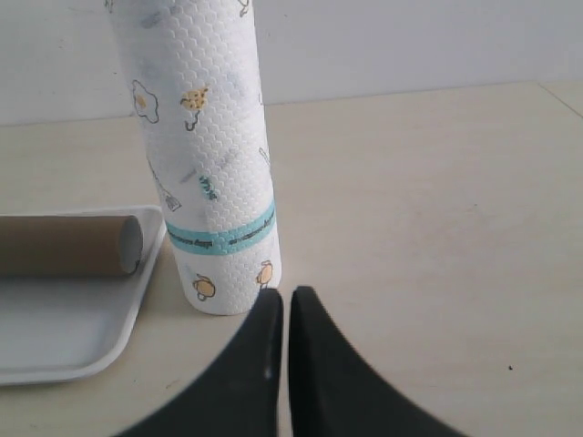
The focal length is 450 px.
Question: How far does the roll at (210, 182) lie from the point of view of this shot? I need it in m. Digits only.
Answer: 0.281

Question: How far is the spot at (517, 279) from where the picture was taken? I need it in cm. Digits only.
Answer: 35.5

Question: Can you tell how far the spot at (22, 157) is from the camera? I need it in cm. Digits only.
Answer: 60.3

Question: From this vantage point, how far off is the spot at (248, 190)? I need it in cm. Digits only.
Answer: 29.6

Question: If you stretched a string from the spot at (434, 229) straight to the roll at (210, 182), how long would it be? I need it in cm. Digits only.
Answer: 22.7

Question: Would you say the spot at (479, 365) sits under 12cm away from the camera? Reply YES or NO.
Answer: NO

